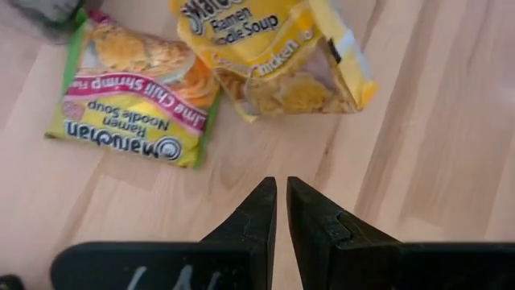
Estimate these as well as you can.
Up or down from the gripper's aim in the wrist cam: how far to the green packet at (x=132, y=109)? Roughly is fine. Spell it out.
Up: fourteen millimetres.
Would the green packet at (x=132, y=109) remain out ahead of the end effector after it moves 300 millimetres forward?
No.
how much left or right till im lined up with the green packet at (x=132, y=109)
Roughly is fine. Spell it out.
Left: one hundred twelve millimetres.
